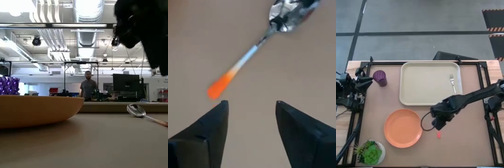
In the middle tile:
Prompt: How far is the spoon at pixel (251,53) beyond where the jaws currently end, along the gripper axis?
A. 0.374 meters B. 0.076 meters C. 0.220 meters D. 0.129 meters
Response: B. 0.076 meters

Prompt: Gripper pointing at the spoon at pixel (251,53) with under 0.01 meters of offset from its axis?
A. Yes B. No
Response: B. No

